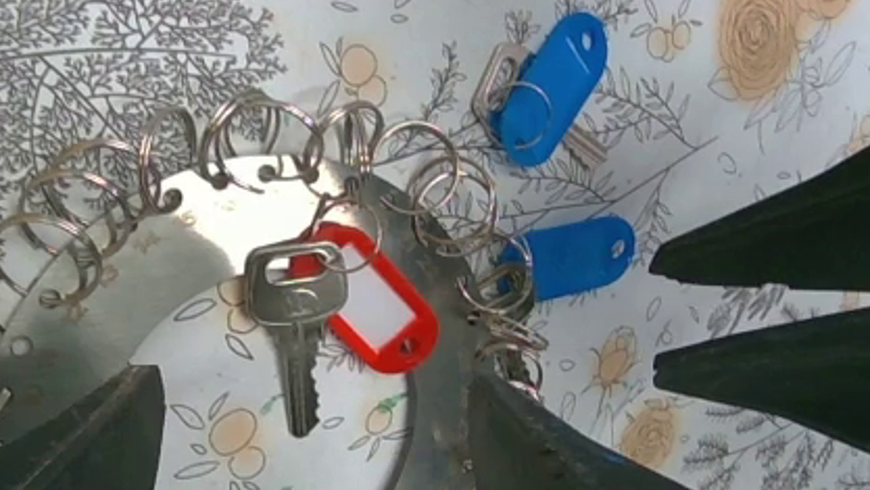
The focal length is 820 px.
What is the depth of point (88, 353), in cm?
18.0
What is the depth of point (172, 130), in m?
0.180
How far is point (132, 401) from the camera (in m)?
0.125
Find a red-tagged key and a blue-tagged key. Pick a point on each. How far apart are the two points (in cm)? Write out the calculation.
Red-tagged key: pixel (389, 324), depth ≈ 21.1 cm
Blue-tagged key: pixel (578, 255), depth ≈ 24.1 cm
Gap in the image plane ≈ 6.1 cm
Depth gap = 24.1 − 21.1 = 3.0 cm
Distance = √(gap in the image plane² + depth gap²) = √(6.1² + 3.0²) = 6.8 cm
